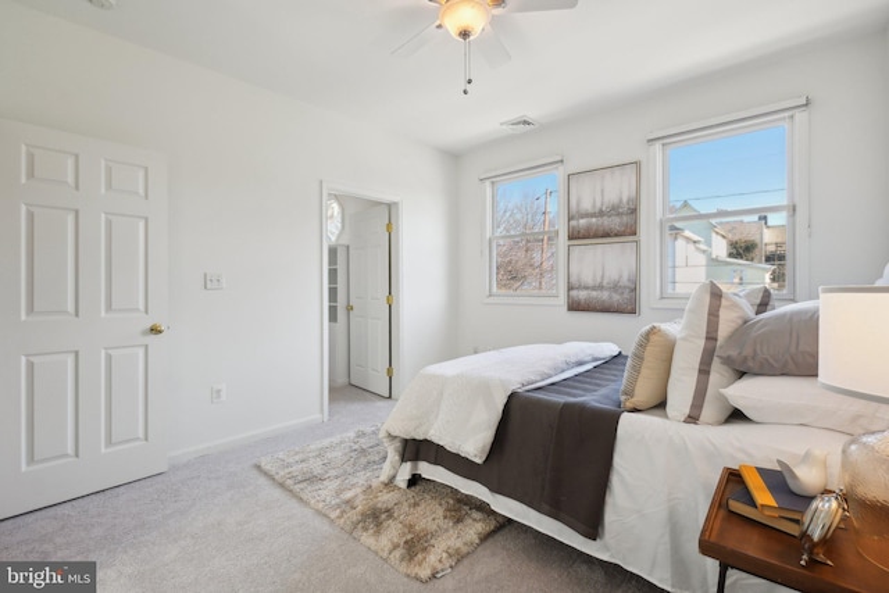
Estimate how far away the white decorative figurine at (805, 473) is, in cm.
105.2
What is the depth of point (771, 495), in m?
1.052
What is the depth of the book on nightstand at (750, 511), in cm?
102.5
